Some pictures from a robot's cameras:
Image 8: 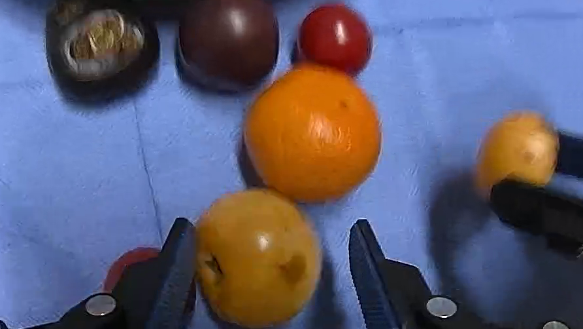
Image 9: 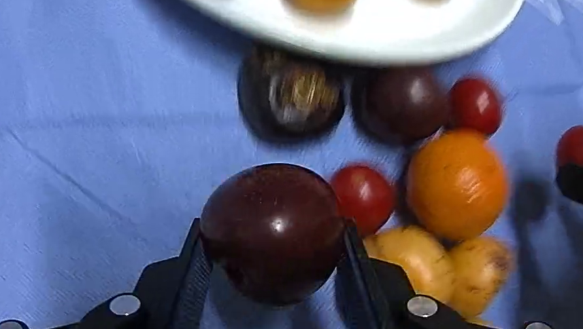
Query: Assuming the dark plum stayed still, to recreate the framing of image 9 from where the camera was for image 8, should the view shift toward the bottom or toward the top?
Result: toward the top
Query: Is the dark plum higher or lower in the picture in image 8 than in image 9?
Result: higher
